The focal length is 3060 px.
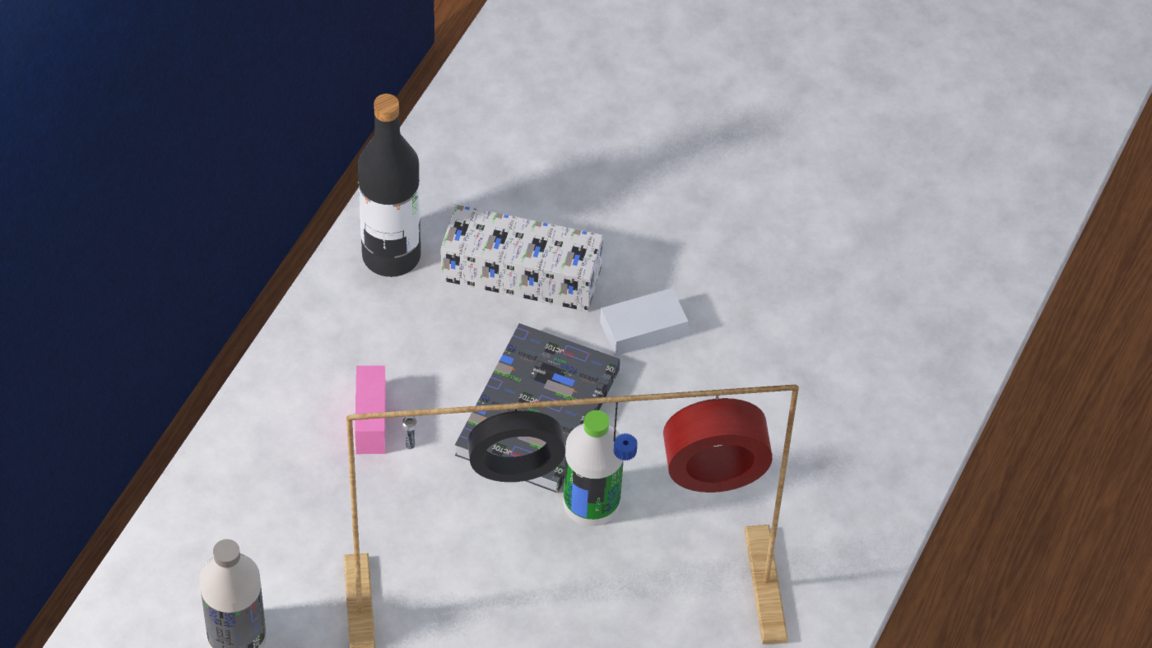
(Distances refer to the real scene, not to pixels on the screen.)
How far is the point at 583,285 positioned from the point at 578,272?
0.064 ft

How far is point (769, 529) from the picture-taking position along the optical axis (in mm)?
3705

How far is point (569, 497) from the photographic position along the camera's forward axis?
12.099 feet

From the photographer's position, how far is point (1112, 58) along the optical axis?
13.705ft

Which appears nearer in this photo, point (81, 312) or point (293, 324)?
point (293, 324)

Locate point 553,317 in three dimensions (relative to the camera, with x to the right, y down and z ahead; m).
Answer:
(-0.029, -0.009, 3.895)

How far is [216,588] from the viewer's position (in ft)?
11.392

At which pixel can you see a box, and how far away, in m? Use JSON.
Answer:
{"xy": [522, 257], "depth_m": 3.861}

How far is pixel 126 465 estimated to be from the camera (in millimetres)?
4617

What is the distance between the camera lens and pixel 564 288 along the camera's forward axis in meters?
3.872

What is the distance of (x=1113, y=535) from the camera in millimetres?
4651

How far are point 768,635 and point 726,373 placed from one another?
0.387m

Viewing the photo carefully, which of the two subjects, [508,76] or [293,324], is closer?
[293,324]

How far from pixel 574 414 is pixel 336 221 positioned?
44.1cm

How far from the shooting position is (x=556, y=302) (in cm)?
390.0

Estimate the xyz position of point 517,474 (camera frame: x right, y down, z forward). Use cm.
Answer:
(-6.4, 16.6, 337.2)

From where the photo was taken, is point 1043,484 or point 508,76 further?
point 1043,484

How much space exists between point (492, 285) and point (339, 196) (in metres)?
1.133
